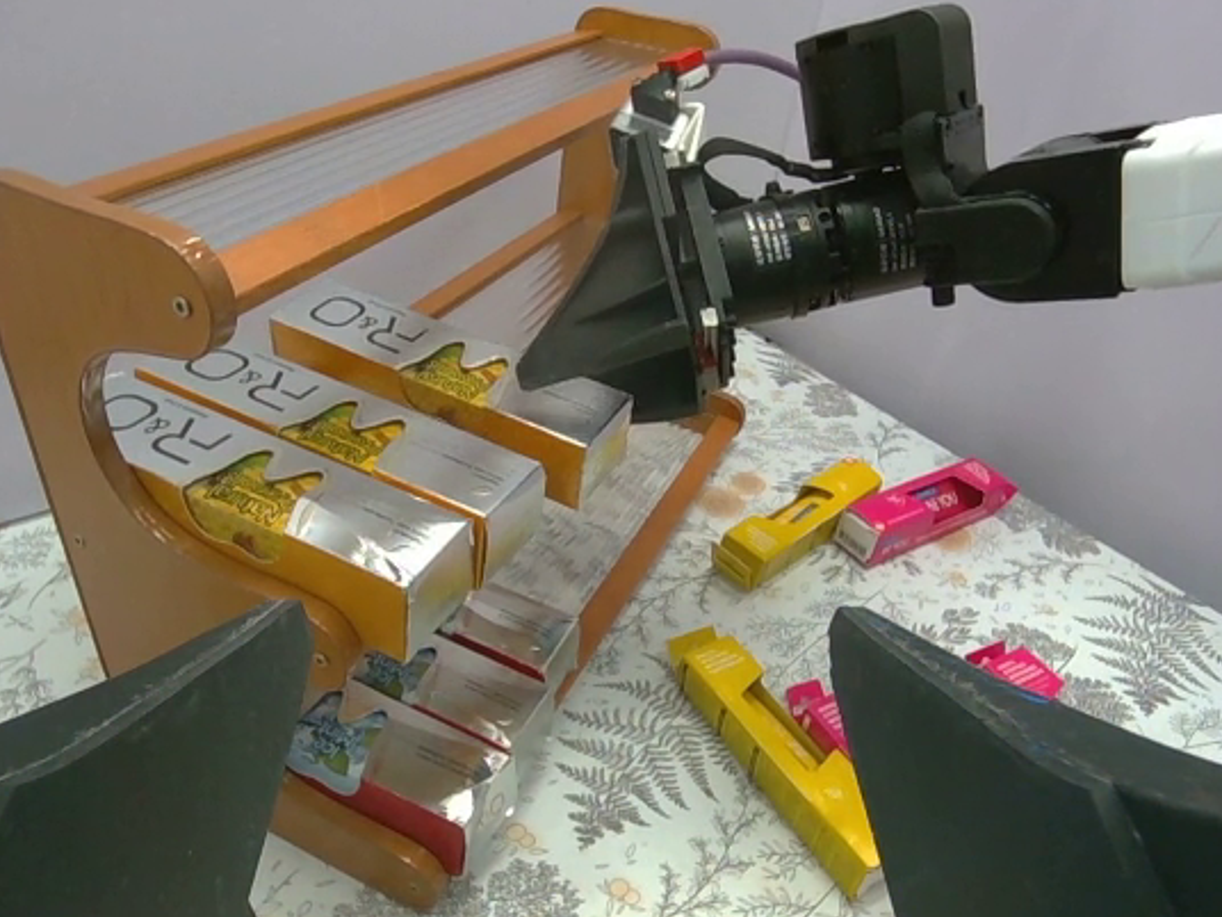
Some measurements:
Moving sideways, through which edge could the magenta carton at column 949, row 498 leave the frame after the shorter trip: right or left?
Right
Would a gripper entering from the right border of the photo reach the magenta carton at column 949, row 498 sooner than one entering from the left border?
Yes
